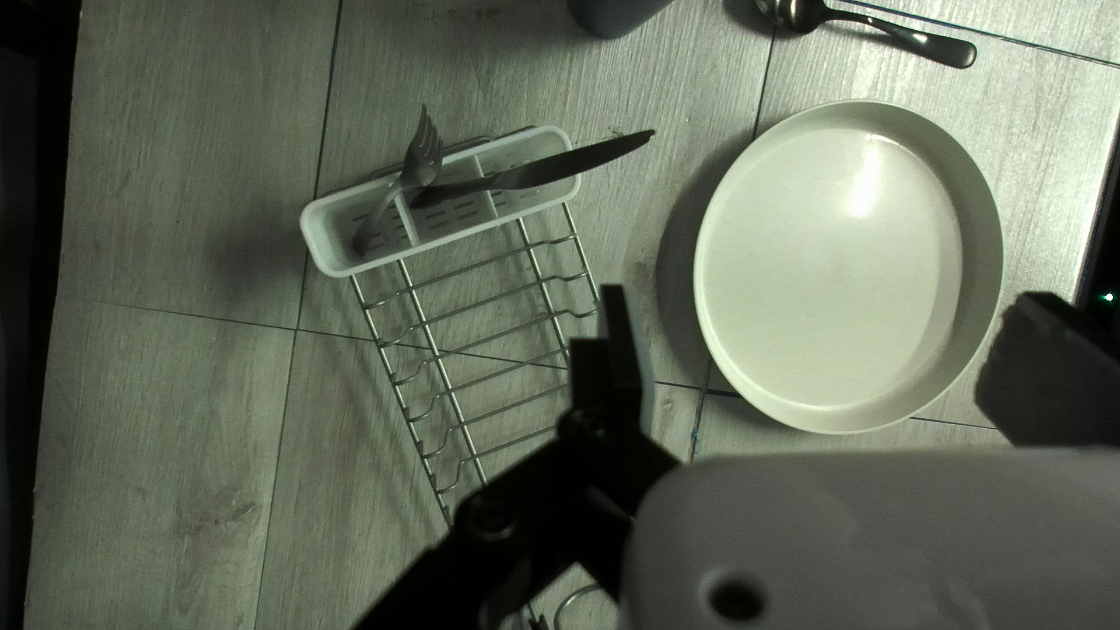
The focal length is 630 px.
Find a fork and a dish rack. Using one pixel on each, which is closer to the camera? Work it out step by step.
Fork: at (422, 167), depth ~ 32.2 cm
Dish rack: at (457, 314), depth ~ 46.2 cm
Comparison: 32.2 < 46.2
Closer to the camera: fork
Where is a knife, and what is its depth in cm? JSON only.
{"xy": [577, 160], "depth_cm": 26.6}
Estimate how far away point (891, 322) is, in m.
0.510
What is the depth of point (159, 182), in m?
0.428
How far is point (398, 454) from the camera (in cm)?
47.1
